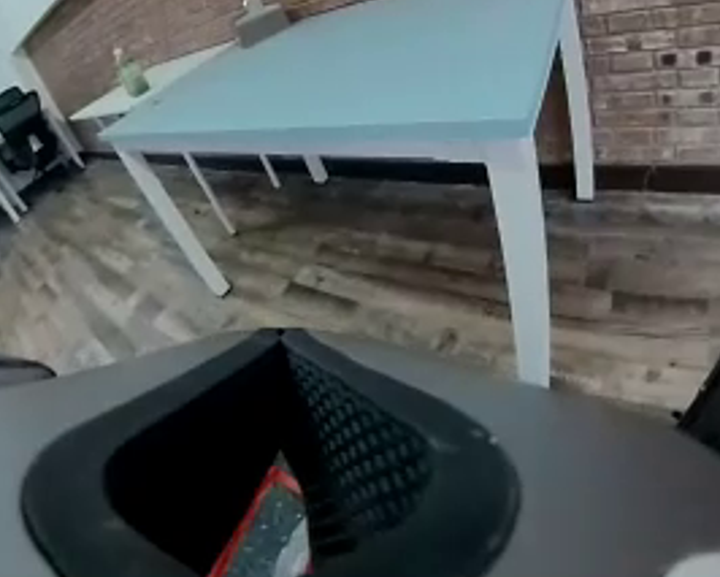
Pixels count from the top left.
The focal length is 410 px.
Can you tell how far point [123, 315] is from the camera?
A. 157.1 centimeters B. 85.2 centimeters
A.
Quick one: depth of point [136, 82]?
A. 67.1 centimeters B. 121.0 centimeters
B.
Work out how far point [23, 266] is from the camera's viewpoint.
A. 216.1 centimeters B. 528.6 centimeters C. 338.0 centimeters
A.
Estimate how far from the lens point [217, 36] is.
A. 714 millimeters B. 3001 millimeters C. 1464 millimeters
C.
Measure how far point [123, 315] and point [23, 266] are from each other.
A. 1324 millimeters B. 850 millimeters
A.
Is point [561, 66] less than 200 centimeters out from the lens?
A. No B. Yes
B.
